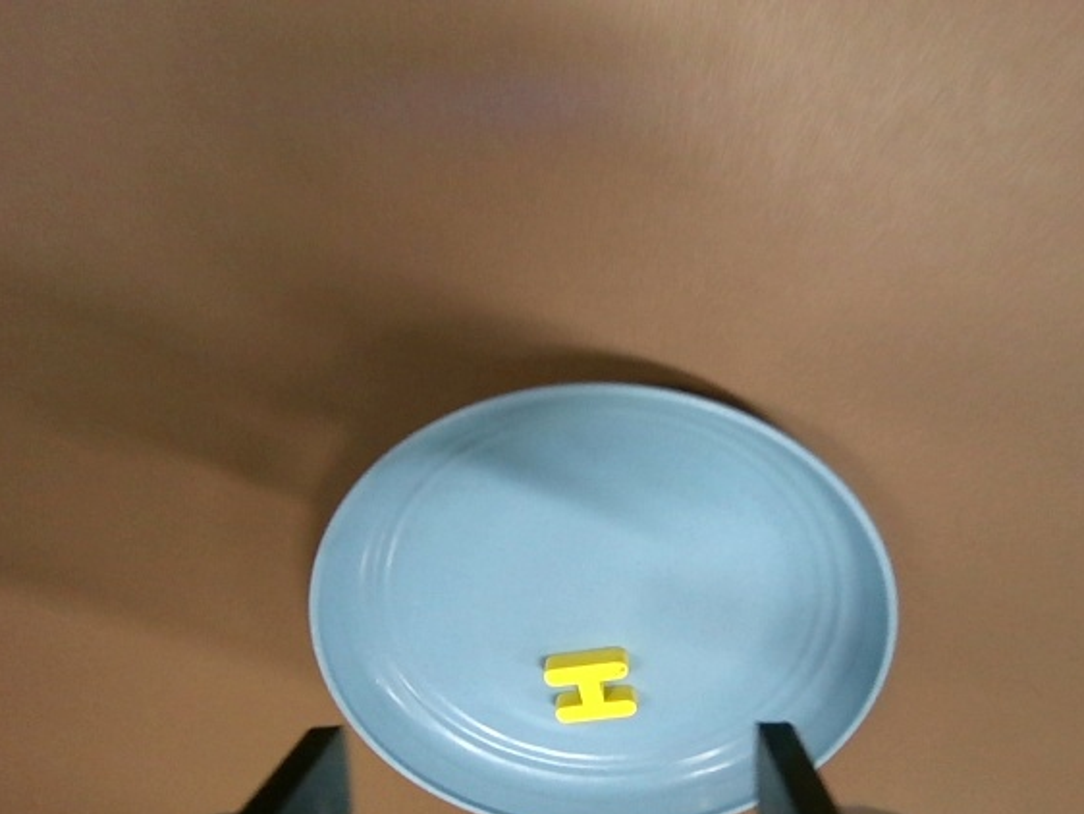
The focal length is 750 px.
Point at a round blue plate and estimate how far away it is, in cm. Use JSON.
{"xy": [753, 533], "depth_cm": 24.9}
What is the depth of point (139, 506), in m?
0.26
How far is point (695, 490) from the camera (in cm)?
24.2
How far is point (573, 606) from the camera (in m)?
0.27
